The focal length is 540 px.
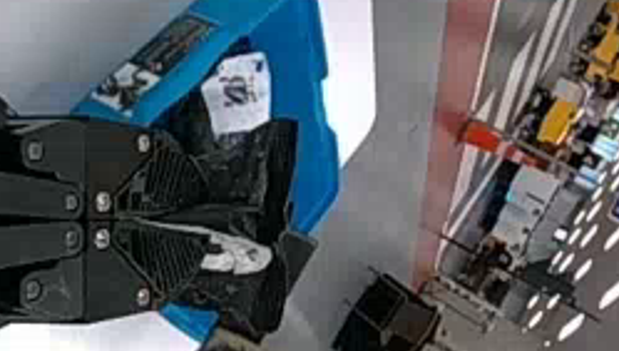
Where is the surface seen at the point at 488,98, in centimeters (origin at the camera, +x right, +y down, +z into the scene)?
(175.2, -75.6, 514.8)

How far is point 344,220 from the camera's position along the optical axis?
3487mm

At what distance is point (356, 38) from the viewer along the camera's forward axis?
65.9 cm

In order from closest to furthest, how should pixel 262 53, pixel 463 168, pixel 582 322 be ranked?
pixel 262 53 < pixel 463 168 < pixel 582 322

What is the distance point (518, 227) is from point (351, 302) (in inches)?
168.26

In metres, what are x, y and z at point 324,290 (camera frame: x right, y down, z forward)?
(0.115, 0.829, 3.859)

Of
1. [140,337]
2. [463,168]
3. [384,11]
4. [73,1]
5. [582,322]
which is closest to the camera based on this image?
[73,1]

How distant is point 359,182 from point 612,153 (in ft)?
22.72

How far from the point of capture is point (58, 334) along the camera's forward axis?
46.6 cm

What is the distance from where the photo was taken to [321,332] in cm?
435.4

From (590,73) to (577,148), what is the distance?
1221 millimetres

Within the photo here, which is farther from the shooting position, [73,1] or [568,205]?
[568,205]

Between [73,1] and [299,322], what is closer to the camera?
[73,1]

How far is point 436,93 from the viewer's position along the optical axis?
3.77 meters

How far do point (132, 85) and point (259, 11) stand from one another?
0.10 metres

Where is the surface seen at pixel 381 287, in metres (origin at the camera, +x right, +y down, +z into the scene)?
(0.652, 1.005, 4.729)

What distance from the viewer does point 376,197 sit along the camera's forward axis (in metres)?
3.81

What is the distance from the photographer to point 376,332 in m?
4.62

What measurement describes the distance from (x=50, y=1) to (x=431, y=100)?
3.57 m

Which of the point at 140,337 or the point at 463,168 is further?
the point at 463,168

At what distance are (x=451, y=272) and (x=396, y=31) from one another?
5989 mm

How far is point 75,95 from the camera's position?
377 mm

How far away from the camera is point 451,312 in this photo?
7.52 metres
